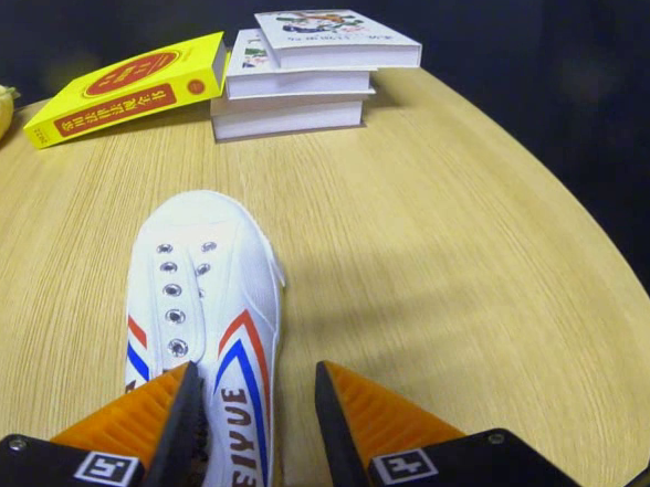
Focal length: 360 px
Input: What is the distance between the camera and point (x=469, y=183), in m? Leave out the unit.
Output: 0.298
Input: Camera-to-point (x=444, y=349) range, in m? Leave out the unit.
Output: 0.193
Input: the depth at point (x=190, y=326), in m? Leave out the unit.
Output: 0.154
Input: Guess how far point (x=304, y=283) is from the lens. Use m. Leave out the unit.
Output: 0.224
